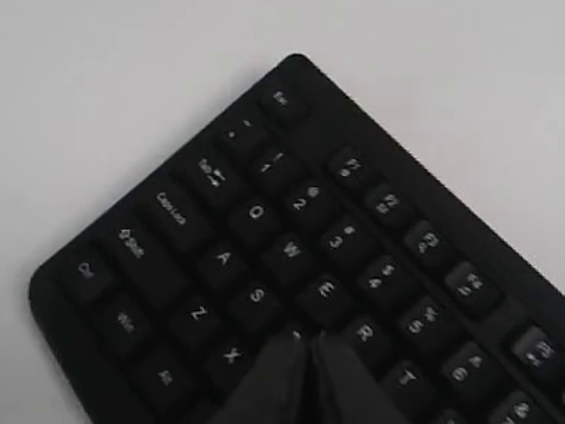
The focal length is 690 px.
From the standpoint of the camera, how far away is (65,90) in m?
0.299

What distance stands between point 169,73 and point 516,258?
159 millimetres

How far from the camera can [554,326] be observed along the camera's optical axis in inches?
8.47

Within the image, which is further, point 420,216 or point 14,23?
point 14,23

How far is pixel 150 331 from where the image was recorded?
0.781ft

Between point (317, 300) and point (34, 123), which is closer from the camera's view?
point (317, 300)

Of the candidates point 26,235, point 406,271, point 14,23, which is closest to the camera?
point 406,271

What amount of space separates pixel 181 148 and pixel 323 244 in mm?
69

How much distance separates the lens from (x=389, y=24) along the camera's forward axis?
0.286 m

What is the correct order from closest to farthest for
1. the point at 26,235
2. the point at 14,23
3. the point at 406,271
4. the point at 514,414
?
1. the point at 514,414
2. the point at 406,271
3. the point at 26,235
4. the point at 14,23

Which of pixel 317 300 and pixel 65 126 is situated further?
pixel 65 126

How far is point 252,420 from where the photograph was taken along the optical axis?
8.5 cm

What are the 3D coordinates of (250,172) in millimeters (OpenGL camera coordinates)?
(-12, 14, -252)

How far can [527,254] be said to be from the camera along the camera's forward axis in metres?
0.244

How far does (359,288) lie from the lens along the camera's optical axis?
0.752ft

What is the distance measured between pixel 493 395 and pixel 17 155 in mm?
208

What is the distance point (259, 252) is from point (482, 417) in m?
0.089

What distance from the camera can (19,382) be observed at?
25.7cm

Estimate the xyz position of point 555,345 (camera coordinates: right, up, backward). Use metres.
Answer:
(0.084, -0.041, -0.212)

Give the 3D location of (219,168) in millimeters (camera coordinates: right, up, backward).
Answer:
(-23, 16, -255)

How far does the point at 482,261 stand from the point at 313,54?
113 millimetres

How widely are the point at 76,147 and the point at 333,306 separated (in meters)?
0.131

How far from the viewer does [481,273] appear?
0.734 ft
